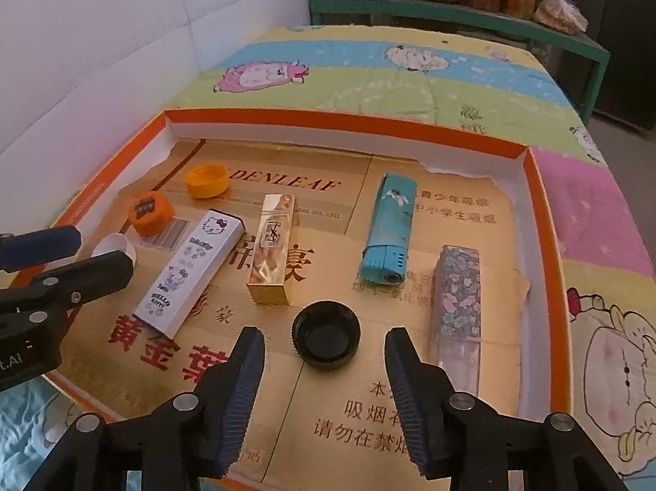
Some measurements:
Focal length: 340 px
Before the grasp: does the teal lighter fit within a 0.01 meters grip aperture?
No.
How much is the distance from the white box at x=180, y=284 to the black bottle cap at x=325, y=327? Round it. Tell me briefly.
Estimated: 0.08 meters.
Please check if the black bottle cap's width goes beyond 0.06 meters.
No.
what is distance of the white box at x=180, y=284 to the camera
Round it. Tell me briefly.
Somewhere near 0.17 meters.
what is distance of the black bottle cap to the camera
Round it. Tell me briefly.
Maybe 0.15 meters.
